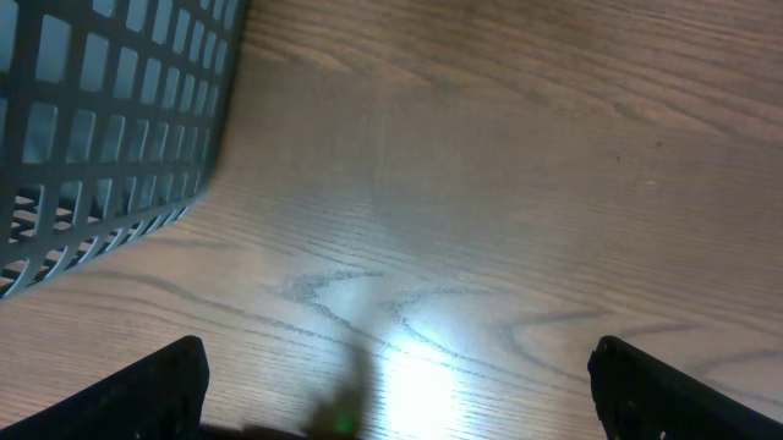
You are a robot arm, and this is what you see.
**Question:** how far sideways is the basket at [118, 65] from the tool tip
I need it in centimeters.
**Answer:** 14.0 cm left

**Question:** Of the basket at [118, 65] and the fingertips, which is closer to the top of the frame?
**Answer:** the basket at [118, 65]

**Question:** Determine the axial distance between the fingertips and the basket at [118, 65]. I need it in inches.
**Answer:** 5.6 in

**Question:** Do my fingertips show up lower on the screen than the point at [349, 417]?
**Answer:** no

